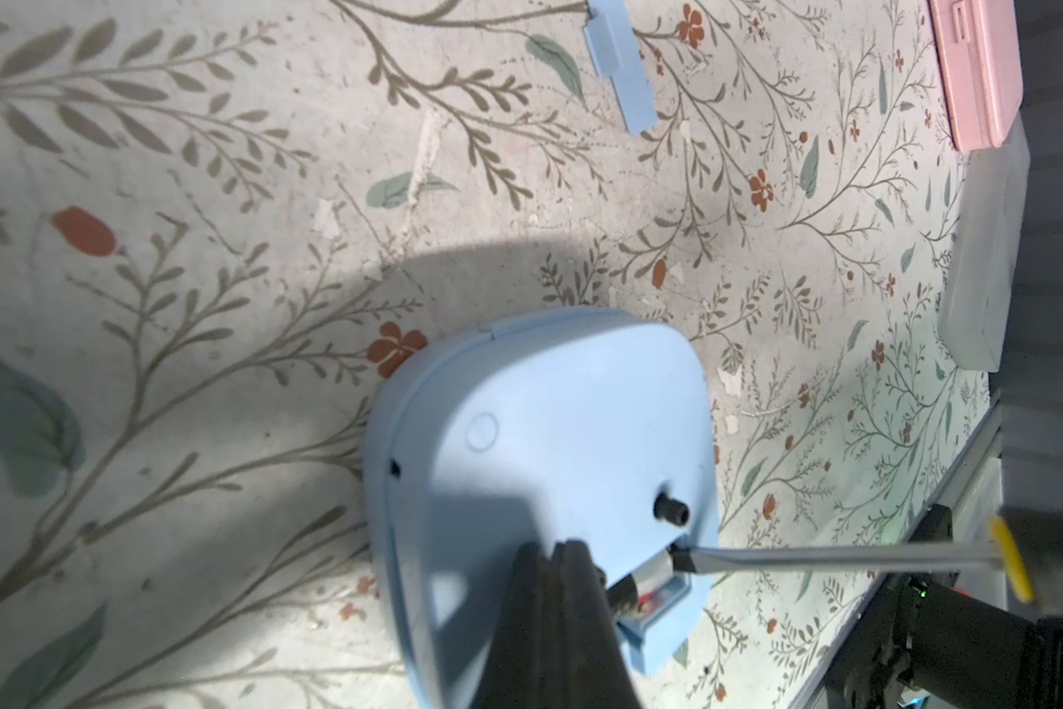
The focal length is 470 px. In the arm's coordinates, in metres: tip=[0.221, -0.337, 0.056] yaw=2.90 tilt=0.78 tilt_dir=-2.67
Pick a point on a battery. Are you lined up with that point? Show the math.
Battery: at (646, 583)
Going straight down, the gripper lands at: (454, 499)
Gap right in the image ≈ 0.031 m
Gap up in the image ≈ -0.013 m
Image right, in the arm's axes = (cos(yaw), sin(yaw)) = (cos(2.90), sin(2.90)) = (-0.971, 0.239)
Image up, in the arm's axes = (-sin(yaw), cos(yaw)) = (-0.239, -0.971)
Move = gap right · image right + gap up · image up = 0.031 · (-0.971, 0.239) + (-0.013) · (-0.239, -0.971) = (-0.027, 0.020) m
New position = tip + move = (0.221, -0.337) + (-0.027, 0.020) = (0.194, -0.317) m
Length of the move = √((-0.027)² + 0.020²) = 0.034 m
Lined up (within 0.02 m)? 0.034 ≥ 0.02, so no
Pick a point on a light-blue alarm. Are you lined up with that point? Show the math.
Light-blue alarm: at (543, 434)
Going straight down, the gripper lands at: (454, 499)
Gap right in the image ≈ -0.002 m
Gap up in the image ≈ 0.026 m
Image right, in the arm's axes = (cos(yaw), sin(yaw)) = (cos(2.90), sin(2.90)) = (-0.971, 0.239)
Image up, in the arm's axes = (-sin(yaw), cos(yaw)) = (-0.239, -0.971)
Move = gap right · image right + gap up · image up = -0.002 · (-0.971, 0.239) + 0.026 · (-0.239, -0.971) = (-0.004, -0.026) m
New position = tip + move = (0.221, -0.337) + (-0.004, -0.026) = (0.217, -0.363) m
Length of the move = √((-0.004)² + (-0.026)²) = 0.026 m
Lined up (within 0.02 m)? 0.026 ≥ 0.02, so no
